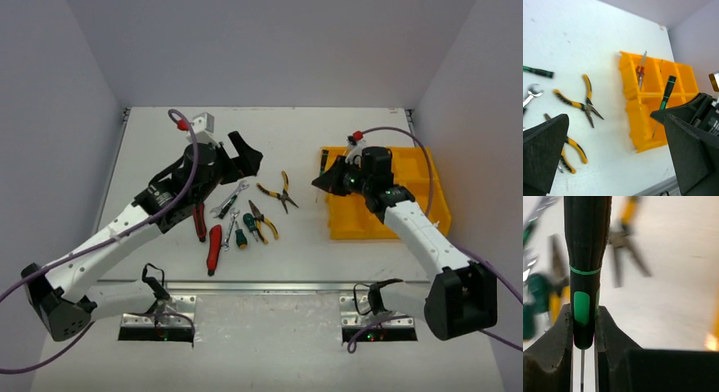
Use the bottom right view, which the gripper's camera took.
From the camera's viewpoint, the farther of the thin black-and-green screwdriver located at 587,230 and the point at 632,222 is the point at 632,222.
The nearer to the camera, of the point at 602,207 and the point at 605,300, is the point at 602,207.
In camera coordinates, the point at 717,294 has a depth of 11.1 in.
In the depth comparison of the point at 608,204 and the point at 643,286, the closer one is the point at 608,204.
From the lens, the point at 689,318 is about 11.7 in away.
